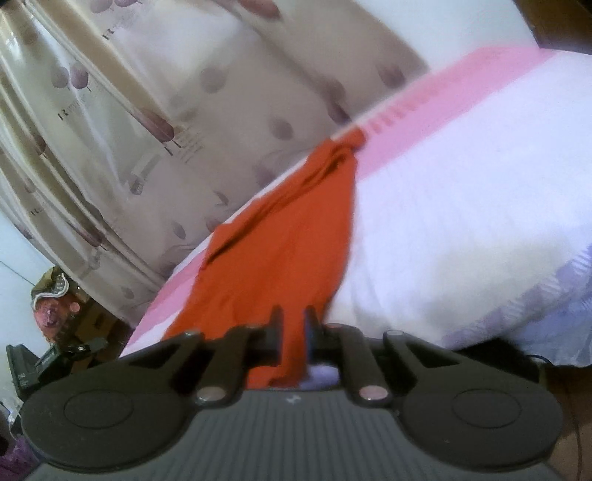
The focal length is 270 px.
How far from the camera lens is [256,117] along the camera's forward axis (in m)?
0.68

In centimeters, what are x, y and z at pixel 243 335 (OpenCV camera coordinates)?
(-1.6, 3.0, 8.6)

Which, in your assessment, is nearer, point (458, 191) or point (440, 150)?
point (458, 191)

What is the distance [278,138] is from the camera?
0.71 metres

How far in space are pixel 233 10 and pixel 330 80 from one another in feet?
0.99

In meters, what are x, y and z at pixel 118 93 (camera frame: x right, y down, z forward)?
(-0.489, -0.423, 0.585)

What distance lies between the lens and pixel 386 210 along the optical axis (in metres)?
0.25

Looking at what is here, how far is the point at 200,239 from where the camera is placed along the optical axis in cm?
95.1

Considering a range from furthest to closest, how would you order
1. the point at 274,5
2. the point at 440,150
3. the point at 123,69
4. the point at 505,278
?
1. the point at 123,69
2. the point at 274,5
3. the point at 440,150
4. the point at 505,278

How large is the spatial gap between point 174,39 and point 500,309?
2.848 ft

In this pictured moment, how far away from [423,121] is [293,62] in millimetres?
412

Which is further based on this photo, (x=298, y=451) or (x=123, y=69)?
(x=123, y=69)

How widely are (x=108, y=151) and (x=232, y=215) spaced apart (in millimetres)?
511

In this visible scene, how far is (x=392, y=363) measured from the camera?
2.84 inches

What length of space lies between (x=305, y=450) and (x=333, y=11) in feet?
2.42

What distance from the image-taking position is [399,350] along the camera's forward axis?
0.07 m

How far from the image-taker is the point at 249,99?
2.144 feet

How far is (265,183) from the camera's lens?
789 mm

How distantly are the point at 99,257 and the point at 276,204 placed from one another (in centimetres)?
101.6

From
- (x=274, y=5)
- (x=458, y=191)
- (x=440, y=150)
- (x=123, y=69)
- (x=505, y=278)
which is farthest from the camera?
(x=123, y=69)

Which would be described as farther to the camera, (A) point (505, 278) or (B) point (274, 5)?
(B) point (274, 5)

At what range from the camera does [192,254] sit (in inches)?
37.20

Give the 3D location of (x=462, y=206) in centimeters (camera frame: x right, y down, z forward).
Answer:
(12.2, -2.6, 16.9)
